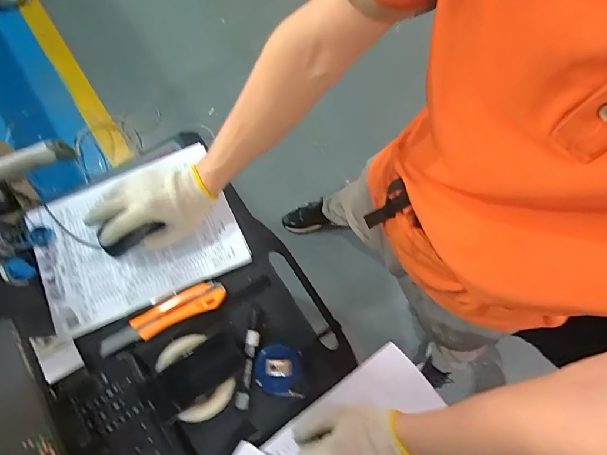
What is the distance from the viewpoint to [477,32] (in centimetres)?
29.3

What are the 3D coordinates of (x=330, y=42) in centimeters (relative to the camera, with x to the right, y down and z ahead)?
(2.9, -19.9, 41.0)

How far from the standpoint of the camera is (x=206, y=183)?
0.558 m

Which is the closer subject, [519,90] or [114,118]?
[519,90]

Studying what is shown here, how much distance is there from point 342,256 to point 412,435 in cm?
103.2

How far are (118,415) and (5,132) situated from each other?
6.054ft

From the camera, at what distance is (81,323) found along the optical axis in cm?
55.2

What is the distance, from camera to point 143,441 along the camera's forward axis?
504 millimetres

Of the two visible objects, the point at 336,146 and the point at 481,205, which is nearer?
the point at 481,205

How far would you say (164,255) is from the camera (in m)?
0.580

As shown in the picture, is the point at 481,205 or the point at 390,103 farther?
the point at 390,103

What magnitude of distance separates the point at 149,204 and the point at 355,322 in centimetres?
102.5

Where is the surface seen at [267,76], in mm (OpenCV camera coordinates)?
(-43, -181, 456)

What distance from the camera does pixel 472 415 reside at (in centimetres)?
37.7

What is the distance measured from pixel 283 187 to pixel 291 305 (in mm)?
928

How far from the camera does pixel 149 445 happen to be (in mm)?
503

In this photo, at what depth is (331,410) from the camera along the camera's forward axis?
0.508 metres

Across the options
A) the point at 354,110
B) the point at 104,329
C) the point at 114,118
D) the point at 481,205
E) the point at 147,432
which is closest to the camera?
the point at 481,205

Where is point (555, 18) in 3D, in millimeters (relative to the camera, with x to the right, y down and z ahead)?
(158, -131, 239)

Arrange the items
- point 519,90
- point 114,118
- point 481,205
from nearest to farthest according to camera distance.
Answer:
1. point 519,90
2. point 481,205
3. point 114,118

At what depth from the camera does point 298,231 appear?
1.506 m

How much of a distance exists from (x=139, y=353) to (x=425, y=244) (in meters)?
0.438

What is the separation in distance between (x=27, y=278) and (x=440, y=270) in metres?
0.592
